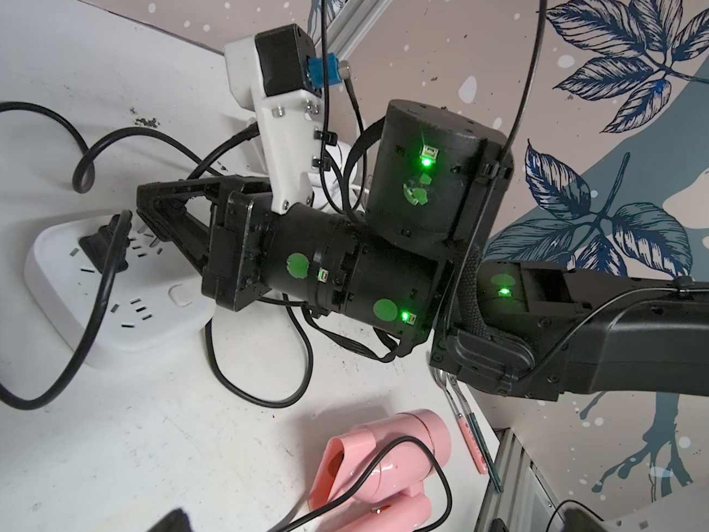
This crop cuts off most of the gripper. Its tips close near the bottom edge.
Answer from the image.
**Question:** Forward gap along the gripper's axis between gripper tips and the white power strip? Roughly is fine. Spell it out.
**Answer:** Eighteen centimetres.

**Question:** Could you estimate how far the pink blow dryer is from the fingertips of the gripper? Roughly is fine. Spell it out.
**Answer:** Twenty-six centimetres.

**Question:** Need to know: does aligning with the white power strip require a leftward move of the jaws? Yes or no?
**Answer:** Yes.

